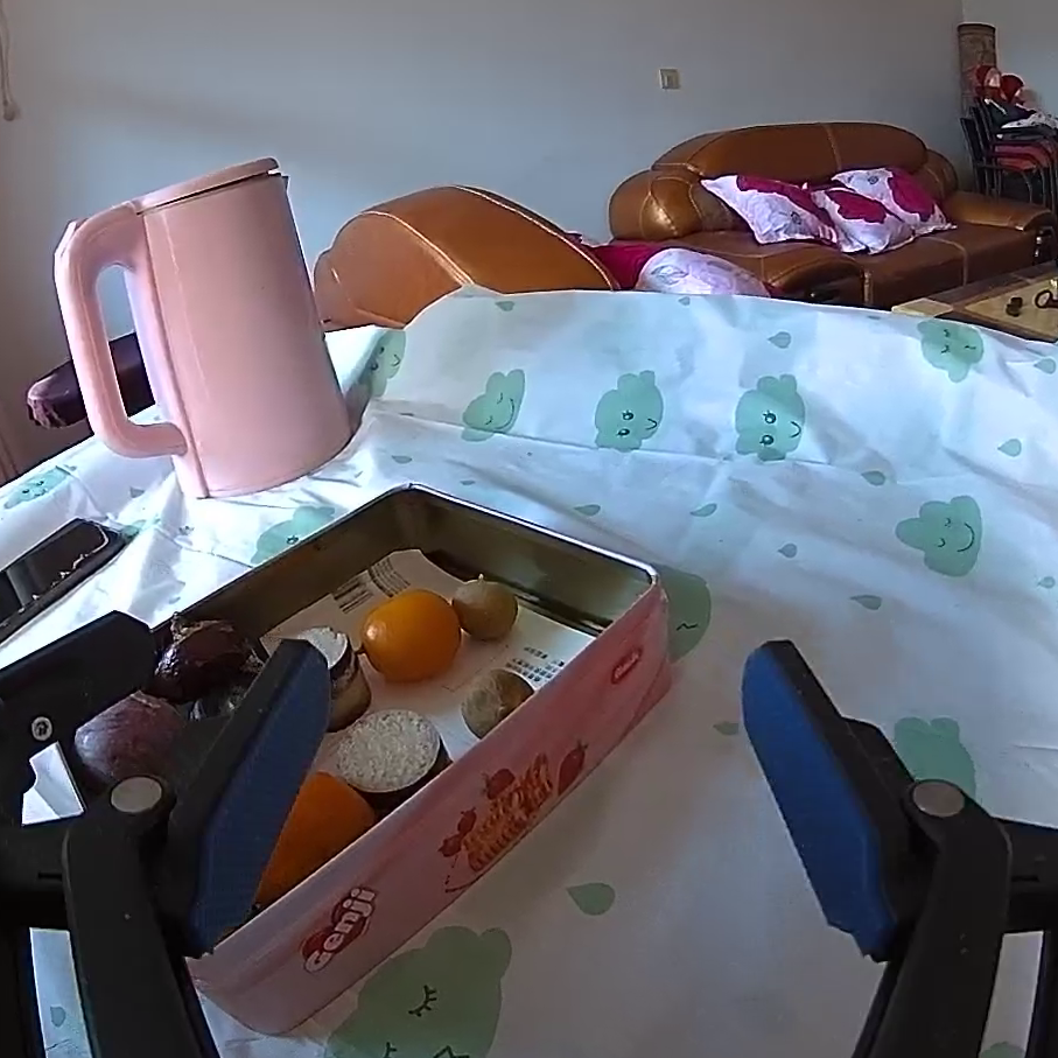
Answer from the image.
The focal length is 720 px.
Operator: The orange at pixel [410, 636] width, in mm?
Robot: 38
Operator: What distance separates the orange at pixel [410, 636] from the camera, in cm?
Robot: 26.7
